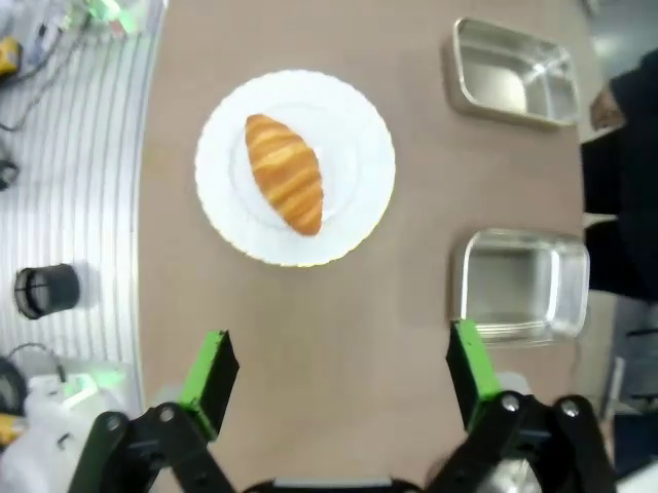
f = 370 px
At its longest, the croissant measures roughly 127 mm.
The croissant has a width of 68 mm.
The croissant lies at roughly 362 mm from the camera.
